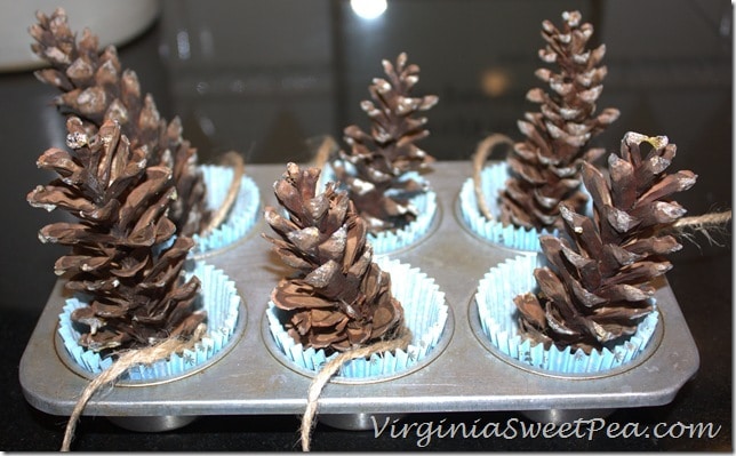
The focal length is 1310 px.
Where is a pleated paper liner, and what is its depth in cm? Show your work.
Position in the image: (537, 356)
Edge pixels: (476, 301), (638, 362)
Size in pixels = √((638 − 476)² + (362 − 301)²) = 173 px
Actual size ≈ 6.8 cm
Distance = focal length × actual size ÷ size in pixels = 1310 × 6.8 ÷ 173 = 51.5 cm
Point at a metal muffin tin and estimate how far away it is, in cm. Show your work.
Position in the image: (362, 399)
Edge pixels: (24, 358), (692, 340)
Size in pixels = √((692 − 24)² + (358 − 340)²) = 668 px
Actual size ≈ 25.7 cm
Distance = focal length × actual size ÷ size in pixels = 1310 × 25.7 ÷ 668 = 50.4 cm
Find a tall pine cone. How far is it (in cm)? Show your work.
Position in the image: (117, 240)
Edge pixels: (76, 117), (151, 343)
Size in pixels = √((151 − 76)² + (343 − 117)²) = 238 px
Actual size ≈ 8.9 cm
Distance = focal length × actual size ÷ size in pixels = 1310 × 8.9 ÷ 238 = 49.0 cm
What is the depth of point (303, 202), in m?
0.463
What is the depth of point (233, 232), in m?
0.585
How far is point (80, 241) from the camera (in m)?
0.480
